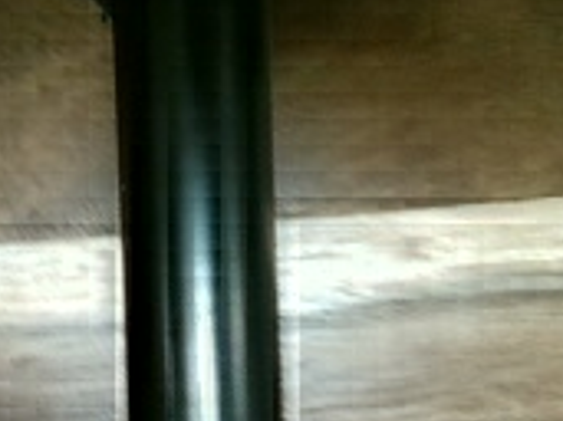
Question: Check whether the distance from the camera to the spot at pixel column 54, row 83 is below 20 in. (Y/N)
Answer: Y

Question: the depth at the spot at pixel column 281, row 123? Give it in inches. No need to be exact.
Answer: 8 in

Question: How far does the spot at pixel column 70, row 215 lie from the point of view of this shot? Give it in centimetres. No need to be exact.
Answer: 20 cm

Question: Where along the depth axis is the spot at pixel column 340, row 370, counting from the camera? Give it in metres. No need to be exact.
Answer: 0.20 m

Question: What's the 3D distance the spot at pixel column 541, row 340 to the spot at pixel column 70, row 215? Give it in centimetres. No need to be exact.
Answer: 10 cm

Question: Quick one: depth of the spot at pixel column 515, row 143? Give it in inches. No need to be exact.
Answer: 8 in

